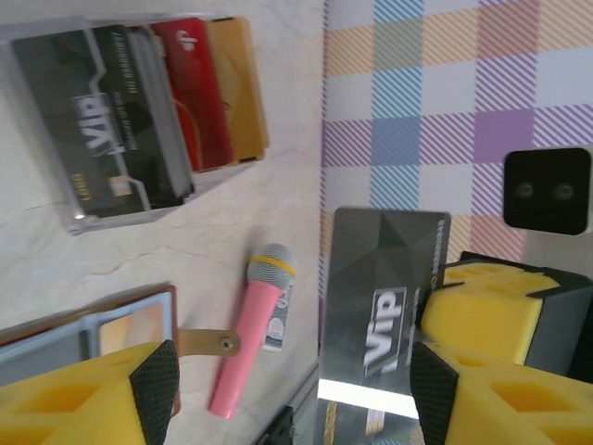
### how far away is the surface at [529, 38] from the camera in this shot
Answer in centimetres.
~58.1 cm

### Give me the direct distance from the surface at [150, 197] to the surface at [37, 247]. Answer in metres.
~0.062 m

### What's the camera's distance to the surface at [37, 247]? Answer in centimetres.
~18.8 cm

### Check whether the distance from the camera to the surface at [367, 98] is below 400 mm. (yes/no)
No

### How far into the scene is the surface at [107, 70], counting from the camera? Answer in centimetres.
~17.2 cm

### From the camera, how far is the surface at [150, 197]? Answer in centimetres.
~20.0 cm

